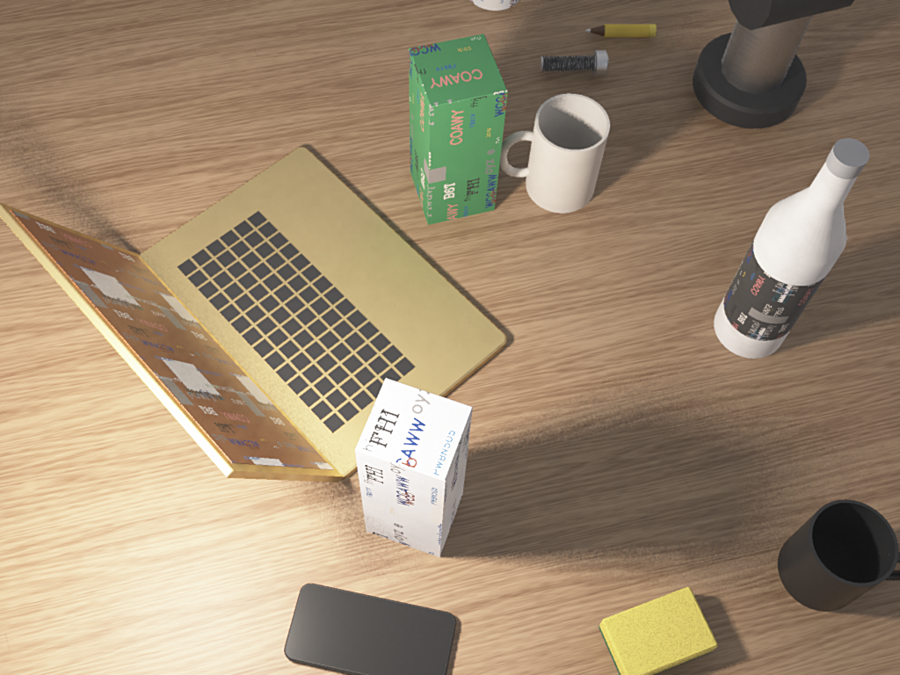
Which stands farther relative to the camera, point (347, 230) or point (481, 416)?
point (347, 230)

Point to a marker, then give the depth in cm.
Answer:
[625,30], 131.0 cm

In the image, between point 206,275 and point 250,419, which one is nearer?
point 250,419

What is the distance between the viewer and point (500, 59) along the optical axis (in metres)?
1.300

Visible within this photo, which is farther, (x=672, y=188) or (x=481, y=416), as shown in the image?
(x=672, y=188)

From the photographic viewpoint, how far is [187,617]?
96.4 centimetres

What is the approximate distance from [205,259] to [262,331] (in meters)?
0.112

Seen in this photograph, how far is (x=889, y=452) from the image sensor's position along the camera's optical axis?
41.86 inches

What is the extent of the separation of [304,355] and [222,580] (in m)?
0.241

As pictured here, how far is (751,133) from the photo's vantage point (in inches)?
49.44

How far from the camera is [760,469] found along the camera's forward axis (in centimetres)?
105.0

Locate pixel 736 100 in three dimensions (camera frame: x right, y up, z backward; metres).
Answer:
(0.340, 0.281, -1.234)

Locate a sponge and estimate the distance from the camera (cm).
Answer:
(657, 635), 94.4 cm

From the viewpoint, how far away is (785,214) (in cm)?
94.1

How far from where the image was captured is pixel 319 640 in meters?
0.950

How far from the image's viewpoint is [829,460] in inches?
41.60

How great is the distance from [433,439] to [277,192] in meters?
0.465

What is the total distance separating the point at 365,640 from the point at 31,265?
0.553 meters

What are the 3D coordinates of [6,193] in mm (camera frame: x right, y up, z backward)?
(-504, 163, -1183)
